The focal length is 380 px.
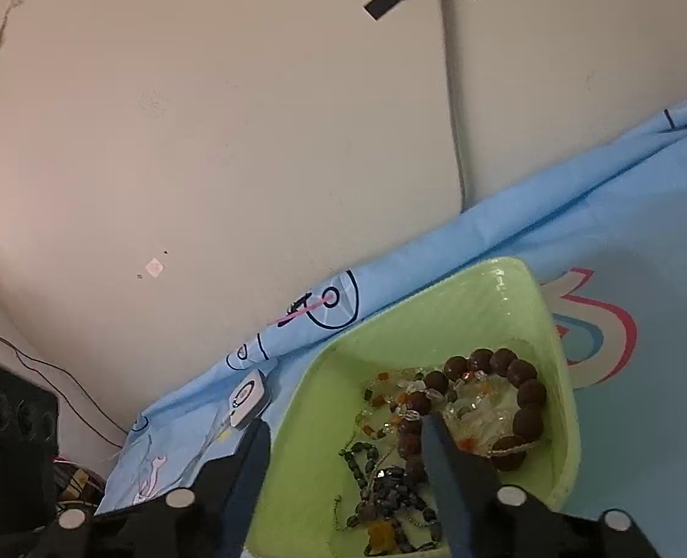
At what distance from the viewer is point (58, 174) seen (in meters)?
0.436

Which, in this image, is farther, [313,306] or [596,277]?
[313,306]

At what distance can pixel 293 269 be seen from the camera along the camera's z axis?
1.444ft

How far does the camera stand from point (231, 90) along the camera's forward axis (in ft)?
1.125

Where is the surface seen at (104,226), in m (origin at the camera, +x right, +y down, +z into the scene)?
(-0.346, -0.089, 0.469)

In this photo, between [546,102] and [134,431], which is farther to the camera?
[134,431]

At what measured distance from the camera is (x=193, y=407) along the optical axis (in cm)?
56.6

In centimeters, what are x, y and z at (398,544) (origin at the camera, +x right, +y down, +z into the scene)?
(2.7, 12.7, 14.8)

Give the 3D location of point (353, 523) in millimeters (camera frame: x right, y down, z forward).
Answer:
(6, 137, 182)

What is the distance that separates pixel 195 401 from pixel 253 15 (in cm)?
55.4

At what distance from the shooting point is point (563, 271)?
24.0 centimetres

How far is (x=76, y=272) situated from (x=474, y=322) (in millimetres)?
625

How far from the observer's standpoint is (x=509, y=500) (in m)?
0.069

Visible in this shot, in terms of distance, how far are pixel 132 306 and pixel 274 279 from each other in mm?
272

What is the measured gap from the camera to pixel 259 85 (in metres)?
0.336

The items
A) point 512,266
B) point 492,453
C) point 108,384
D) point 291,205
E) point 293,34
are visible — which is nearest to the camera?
point 492,453

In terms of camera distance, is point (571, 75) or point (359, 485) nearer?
point (359, 485)

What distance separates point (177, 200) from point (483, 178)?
0.344 meters

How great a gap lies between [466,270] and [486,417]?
91 mm

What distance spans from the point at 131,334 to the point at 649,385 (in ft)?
2.256

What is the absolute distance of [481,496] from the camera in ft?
0.236

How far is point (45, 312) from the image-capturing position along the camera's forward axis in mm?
621

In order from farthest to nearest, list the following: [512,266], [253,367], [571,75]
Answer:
[253,367]
[571,75]
[512,266]
